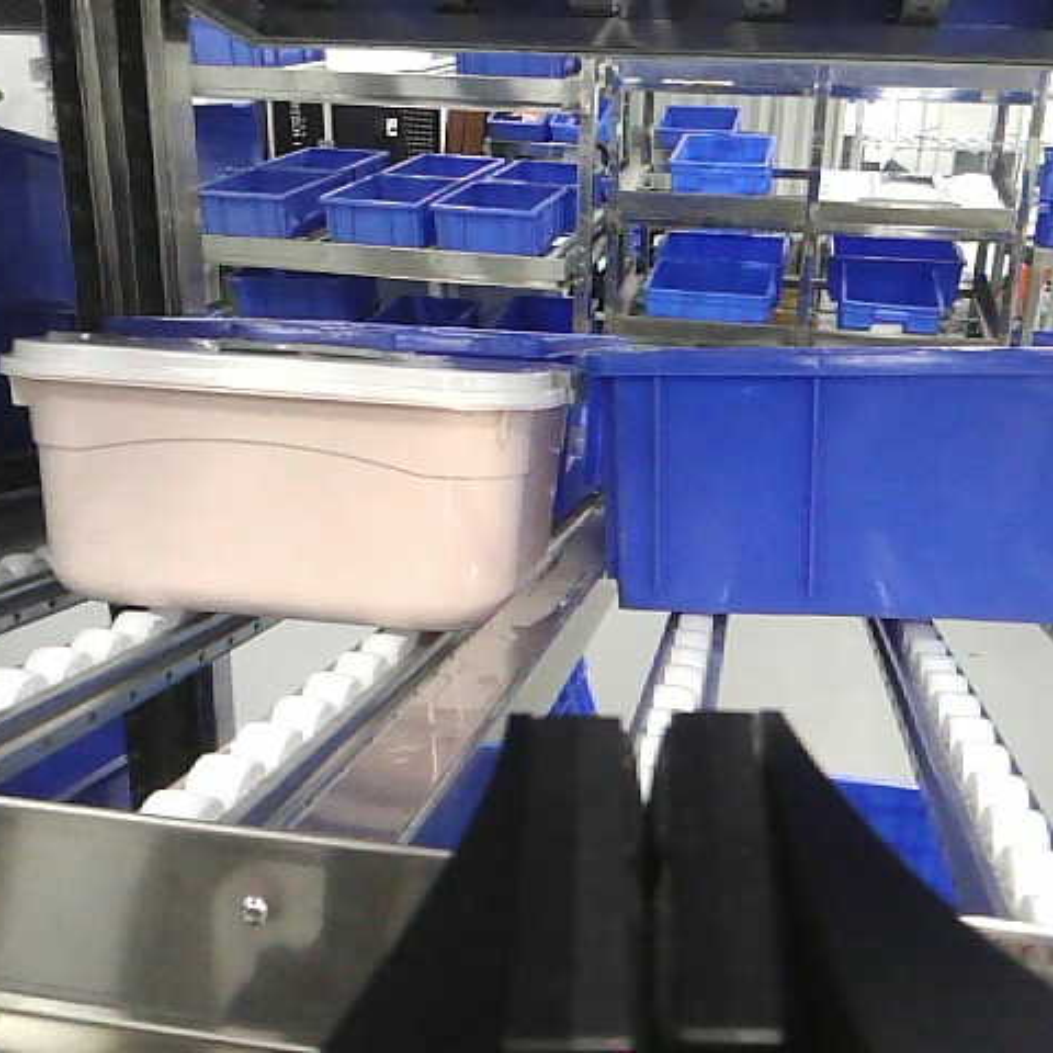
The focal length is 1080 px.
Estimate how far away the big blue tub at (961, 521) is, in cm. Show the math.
Real size ~ 17.3 cm
Opposite edges: (961, 349), (961, 617)
Size in pixels = 617 - 349 = 268 px
Depth = focal length * real size / size in pixels = 1080 * 17.3 / 268 = 69.7 cm
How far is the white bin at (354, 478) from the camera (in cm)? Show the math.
Real size ~ 29.1 cm
Opposite edges: (37, 453), (553, 495)
Size in pixels = sqrt((553 - 37)**2 + (495 - 453)**2) = 518 px
Depth = focal length * real size / size in pixels = 1080 * 29.1 / 518 = 60.7 cm
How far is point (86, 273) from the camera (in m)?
0.921
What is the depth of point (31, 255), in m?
1.044
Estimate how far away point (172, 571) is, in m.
0.620
